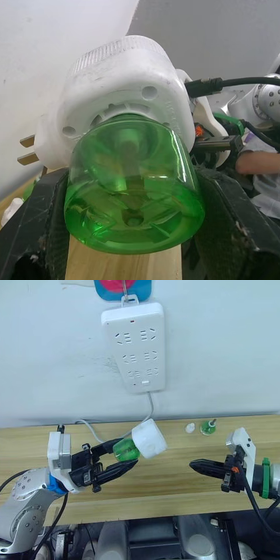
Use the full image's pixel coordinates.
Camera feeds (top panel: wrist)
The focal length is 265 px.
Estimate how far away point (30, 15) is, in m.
0.299
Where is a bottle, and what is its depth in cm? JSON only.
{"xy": [130, 193], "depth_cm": 7.5}
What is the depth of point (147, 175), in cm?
7.4
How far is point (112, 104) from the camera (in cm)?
9.7
